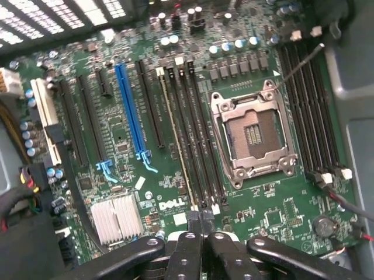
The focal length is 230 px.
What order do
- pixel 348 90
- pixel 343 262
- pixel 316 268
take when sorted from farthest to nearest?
pixel 343 262, pixel 348 90, pixel 316 268

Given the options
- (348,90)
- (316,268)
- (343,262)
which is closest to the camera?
(316,268)

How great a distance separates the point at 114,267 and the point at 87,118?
0.181m

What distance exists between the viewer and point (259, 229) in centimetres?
24.5

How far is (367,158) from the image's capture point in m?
0.218

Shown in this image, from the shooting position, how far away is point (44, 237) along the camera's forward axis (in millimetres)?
204

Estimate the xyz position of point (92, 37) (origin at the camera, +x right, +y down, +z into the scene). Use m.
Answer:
(-0.096, -0.109, 0.235)

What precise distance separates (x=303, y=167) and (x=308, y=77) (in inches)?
3.68

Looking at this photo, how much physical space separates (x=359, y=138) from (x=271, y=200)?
10.4 centimetres

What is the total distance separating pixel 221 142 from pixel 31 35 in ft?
0.689

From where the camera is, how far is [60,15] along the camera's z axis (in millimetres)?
197

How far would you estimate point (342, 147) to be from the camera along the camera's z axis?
0.241 meters

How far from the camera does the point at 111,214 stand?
232mm

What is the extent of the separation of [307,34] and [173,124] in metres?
0.157

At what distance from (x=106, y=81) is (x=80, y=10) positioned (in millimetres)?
64

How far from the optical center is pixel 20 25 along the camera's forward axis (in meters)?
0.196

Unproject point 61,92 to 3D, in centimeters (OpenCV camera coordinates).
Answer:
(-12.6, -5.1, 22.9)

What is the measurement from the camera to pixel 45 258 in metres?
0.198

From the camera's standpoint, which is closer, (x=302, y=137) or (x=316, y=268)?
(x=316, y=268)

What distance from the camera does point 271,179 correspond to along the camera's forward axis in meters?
0.242

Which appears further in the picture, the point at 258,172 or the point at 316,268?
the point at 258,172

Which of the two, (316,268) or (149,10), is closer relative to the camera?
(316,268)

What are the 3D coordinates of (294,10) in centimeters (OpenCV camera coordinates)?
(10.9, -13.3, 22.9)
